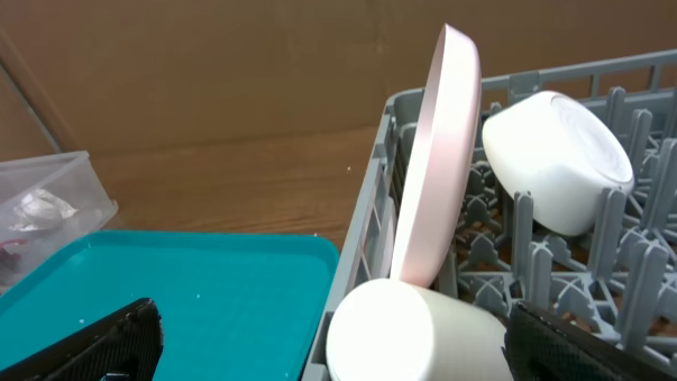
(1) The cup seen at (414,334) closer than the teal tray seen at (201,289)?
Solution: Yes
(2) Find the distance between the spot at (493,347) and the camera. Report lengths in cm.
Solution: Approximately 17.8 centimetres
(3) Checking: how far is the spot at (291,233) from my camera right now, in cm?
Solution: Approximately 43.2 centimetres
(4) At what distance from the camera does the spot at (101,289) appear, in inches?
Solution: Approximately 16.4 inches
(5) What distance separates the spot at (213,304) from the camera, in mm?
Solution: Approximately 357 millimetres
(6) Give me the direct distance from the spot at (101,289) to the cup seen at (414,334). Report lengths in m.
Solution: Approximately 0.408 metres
